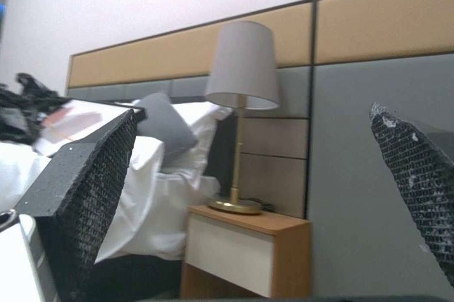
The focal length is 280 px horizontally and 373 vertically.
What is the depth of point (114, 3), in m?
2.122
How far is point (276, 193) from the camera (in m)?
1.158
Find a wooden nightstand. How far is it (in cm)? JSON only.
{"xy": [241, 255], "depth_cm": 88.0}
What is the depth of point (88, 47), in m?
2.239
